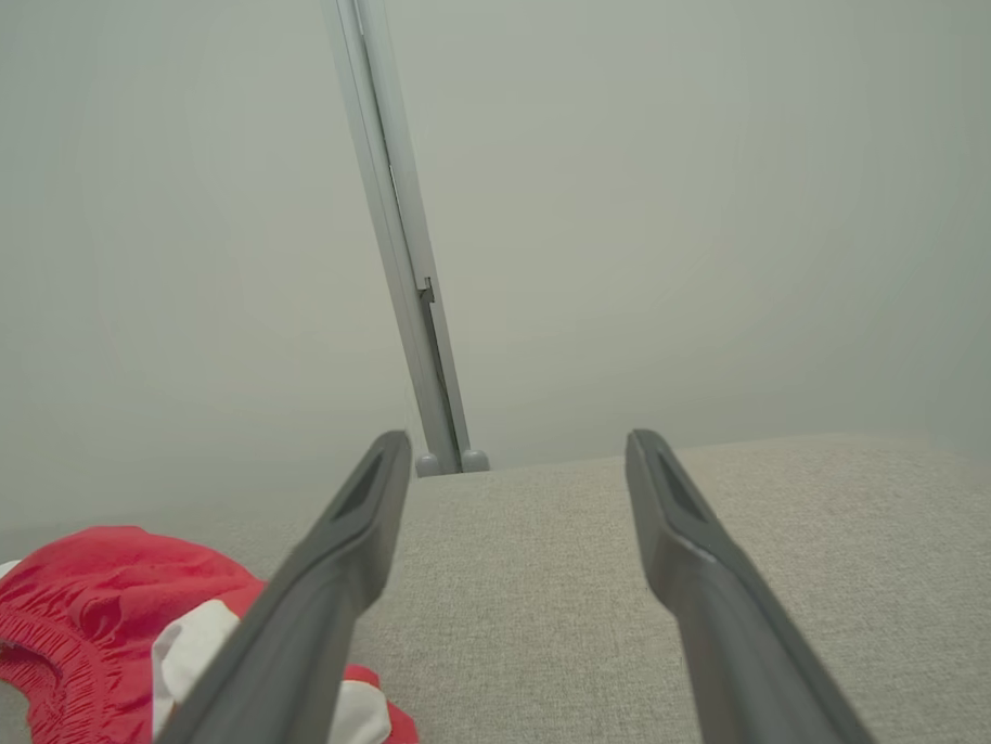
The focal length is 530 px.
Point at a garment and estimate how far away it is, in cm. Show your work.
Location: (97, 581)
Edges: (29, 709), (153, 535)
Size in the image = sqrt((153 - 29)**2 + (709 - 535)**2) = 214 px
Real size ~ 11.5 cm
Distance = focal length * real size / size in the image = 530 * 11.5 / 214 = 28.5 cm
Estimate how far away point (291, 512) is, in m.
0.455
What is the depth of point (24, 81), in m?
0.648
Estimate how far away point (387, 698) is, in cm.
25.1
